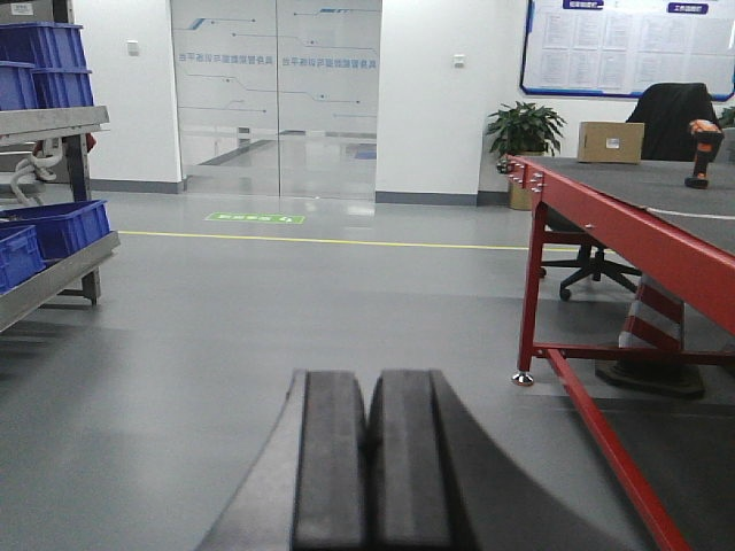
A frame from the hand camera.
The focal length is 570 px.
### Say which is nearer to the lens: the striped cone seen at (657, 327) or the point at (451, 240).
The striped cone seen at (657, 327)

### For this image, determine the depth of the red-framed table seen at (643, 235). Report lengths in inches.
Roughly 46.8in

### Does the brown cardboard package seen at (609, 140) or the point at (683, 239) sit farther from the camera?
The brown cardboard package seen at (609, 140)

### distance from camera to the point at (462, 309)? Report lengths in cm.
Roughly 273.6cm

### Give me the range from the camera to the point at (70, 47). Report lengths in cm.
Roughly 218.0cm

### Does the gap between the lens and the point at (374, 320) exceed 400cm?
No

